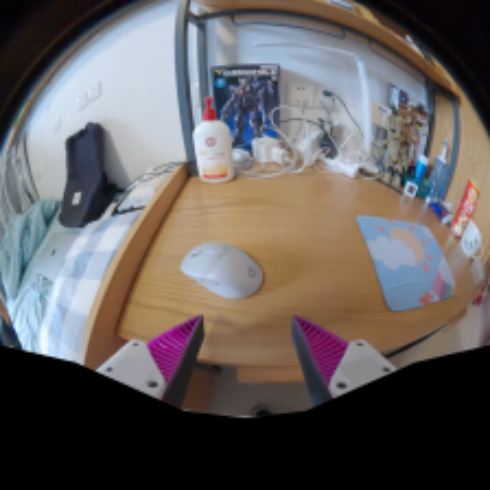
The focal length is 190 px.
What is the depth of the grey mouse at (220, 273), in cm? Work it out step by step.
Real span ≈ 6.1 cm
Edges: (211, 289), (237, 249)
Span in the image = √((237 - 211)² + (289 - 249)²) = 48 px
Distance = focal length × real span / span in the image = 190 × 6.1 / 48 = 24.1 cm
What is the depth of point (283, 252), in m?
0.285
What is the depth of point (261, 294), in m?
0.240
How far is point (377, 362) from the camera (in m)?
0.067
